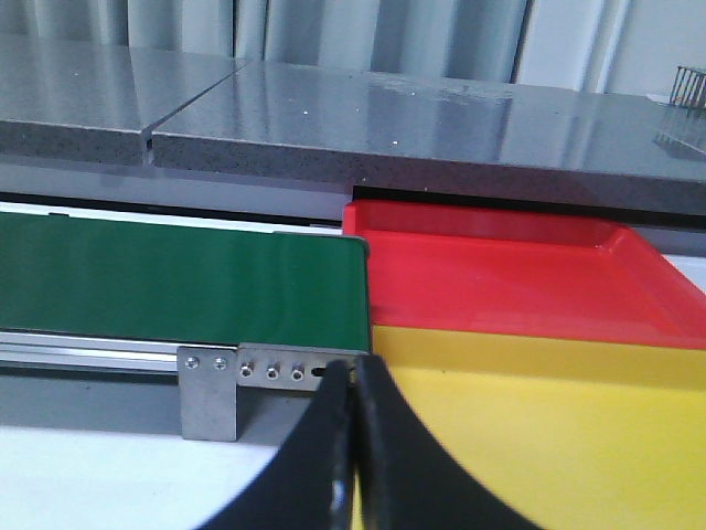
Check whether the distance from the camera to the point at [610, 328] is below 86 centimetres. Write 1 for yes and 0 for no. 1
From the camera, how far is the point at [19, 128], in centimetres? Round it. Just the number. 57
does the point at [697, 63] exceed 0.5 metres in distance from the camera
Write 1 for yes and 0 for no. 1
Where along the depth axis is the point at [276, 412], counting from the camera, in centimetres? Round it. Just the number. 36
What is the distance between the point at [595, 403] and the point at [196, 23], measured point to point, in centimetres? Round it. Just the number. 107
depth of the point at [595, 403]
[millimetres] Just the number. 388
